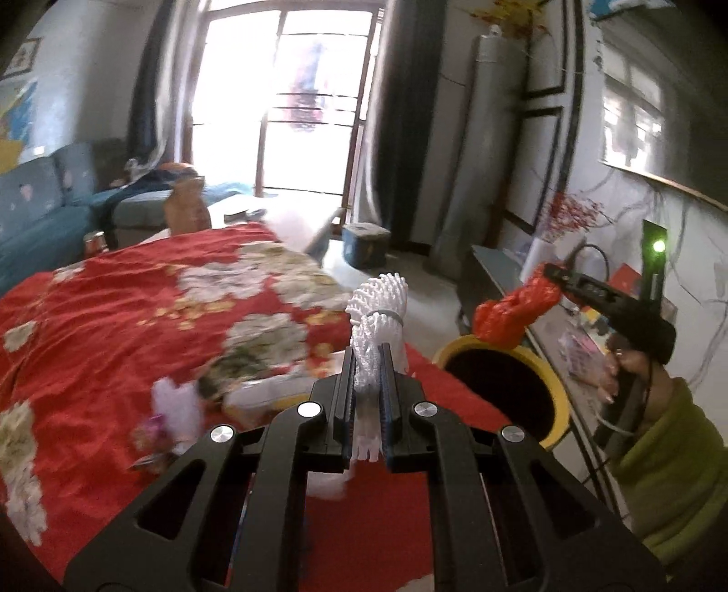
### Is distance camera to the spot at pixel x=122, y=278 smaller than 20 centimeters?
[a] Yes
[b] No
[b]

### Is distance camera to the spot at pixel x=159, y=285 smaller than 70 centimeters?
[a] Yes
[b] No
[a]

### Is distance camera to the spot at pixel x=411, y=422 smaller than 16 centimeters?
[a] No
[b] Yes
[b]

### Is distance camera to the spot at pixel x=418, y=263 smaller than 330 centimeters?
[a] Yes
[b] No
[a]

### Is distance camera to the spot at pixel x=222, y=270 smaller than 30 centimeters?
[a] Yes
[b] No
[b]

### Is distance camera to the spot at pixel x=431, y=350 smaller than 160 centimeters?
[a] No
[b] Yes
[b]

